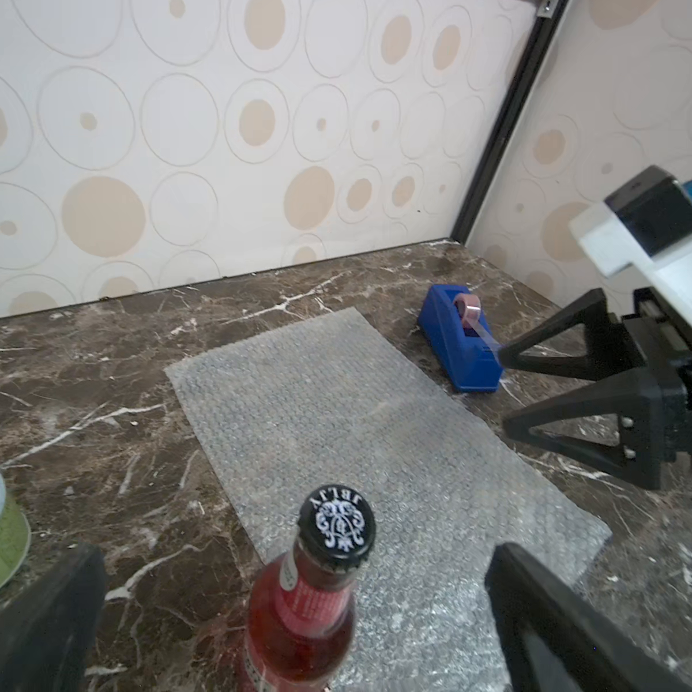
The length of the blue tape dispenser near x=458, y=341 is what? Use centimetres. Answer: 15.6 centimeters
What's the depth of the bottle near x=303, y=604 in this frame? Use centimetres. Answer: 15.3 centimeters
